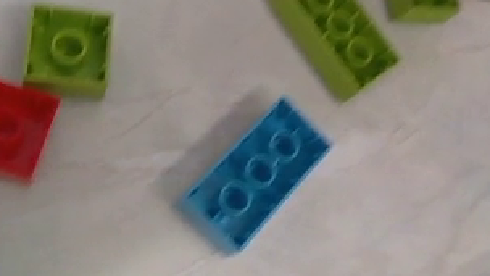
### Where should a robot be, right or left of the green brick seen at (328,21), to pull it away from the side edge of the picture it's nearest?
left

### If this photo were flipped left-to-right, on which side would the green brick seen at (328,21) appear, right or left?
left

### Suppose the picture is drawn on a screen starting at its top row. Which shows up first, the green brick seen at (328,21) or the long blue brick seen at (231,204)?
the green brick

